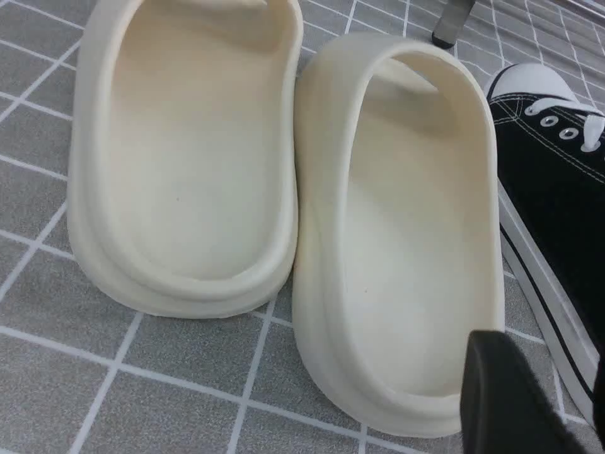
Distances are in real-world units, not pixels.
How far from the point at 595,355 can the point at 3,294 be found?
247mm

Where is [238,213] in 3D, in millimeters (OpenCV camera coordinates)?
(-27, -6, 247)

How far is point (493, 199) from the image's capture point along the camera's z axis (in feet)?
0.89

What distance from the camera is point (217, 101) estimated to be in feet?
0.97

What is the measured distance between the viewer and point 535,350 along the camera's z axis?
0.28 meters

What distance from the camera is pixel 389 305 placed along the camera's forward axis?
0.792 feet

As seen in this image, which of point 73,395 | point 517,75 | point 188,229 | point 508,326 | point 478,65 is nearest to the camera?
point 73,395

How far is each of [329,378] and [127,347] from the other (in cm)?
7.6

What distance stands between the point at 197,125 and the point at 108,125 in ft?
0.18

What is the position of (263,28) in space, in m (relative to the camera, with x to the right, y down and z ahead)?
(-0.021, -0.108, 0.315)

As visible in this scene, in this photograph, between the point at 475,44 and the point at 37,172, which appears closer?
the point at 37,172

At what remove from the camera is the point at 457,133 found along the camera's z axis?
0.29 metres

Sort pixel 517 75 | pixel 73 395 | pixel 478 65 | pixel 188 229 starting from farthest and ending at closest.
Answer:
pixel 478 65
pixel 517 75
pixel 188 229
pixel 73 395

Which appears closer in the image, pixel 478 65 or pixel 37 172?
pixel 37 172

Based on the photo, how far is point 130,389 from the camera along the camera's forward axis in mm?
204

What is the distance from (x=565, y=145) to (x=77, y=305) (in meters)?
0.24

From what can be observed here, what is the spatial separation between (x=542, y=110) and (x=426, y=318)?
0.15 m

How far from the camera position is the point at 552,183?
11.32 inches

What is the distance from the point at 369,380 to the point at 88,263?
0.11 metres

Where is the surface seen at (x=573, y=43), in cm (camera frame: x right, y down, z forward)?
(28.8, -19.5, 59.6)

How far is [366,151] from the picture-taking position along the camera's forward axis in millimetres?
309

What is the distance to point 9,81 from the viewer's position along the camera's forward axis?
0.29m

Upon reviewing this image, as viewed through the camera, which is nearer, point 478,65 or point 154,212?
point 154,212
